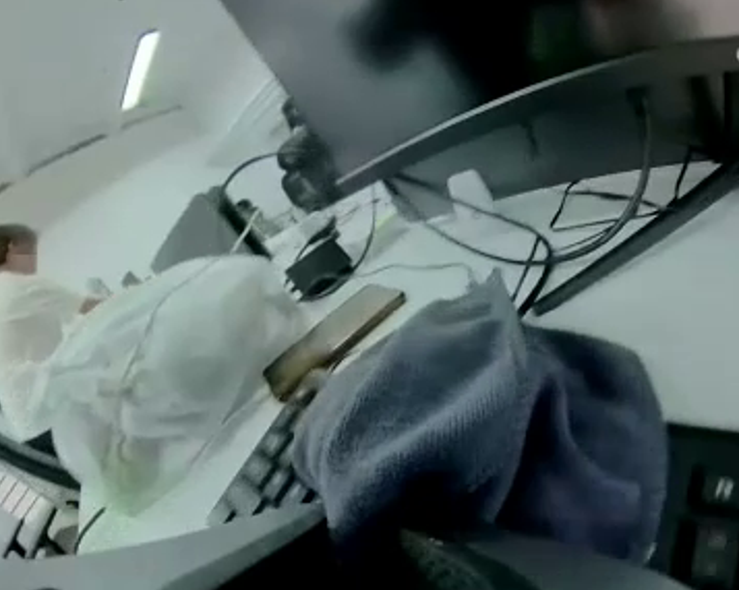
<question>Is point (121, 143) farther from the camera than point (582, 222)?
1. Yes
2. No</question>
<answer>1. Yes</answer>
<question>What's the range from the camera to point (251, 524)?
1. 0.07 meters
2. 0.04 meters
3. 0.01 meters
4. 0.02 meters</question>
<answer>1. 0.07 meters</answer>
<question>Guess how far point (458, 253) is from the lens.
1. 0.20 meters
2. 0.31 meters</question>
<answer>2. 0.31 meters</answer>
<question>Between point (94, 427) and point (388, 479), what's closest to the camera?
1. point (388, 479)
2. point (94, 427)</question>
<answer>1. point (388, 479)</answer>
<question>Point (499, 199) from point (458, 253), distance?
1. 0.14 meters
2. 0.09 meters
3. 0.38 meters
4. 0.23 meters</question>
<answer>2. 0.09 meters</answer>
